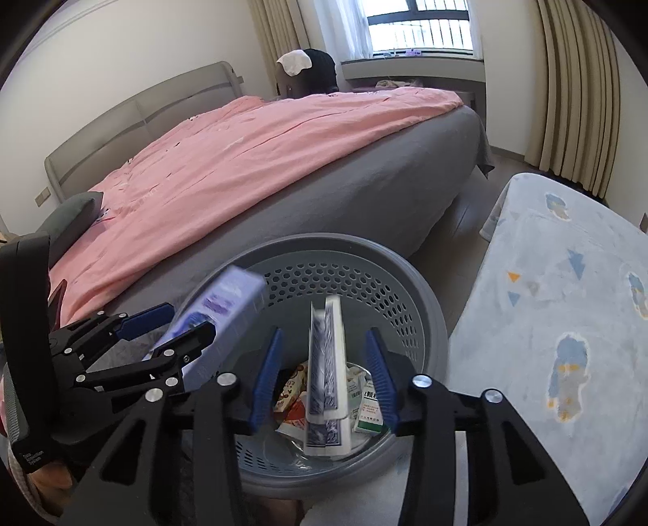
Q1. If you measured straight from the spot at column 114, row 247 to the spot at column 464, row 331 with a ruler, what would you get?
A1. 18.2 in

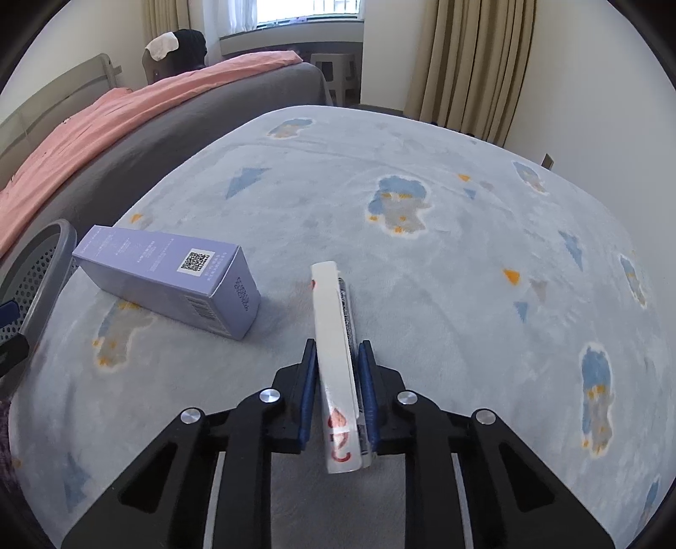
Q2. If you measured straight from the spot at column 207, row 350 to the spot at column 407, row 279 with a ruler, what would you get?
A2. 5.0 in

